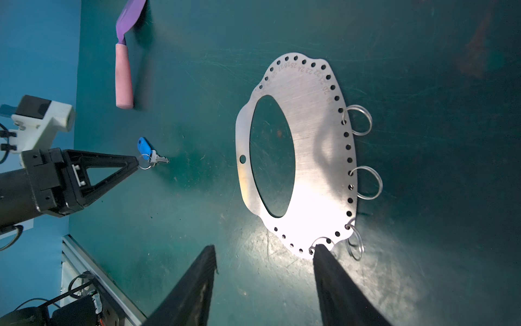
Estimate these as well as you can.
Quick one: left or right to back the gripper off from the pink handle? Right
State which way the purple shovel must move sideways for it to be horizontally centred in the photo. Right
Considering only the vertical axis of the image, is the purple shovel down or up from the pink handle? Up
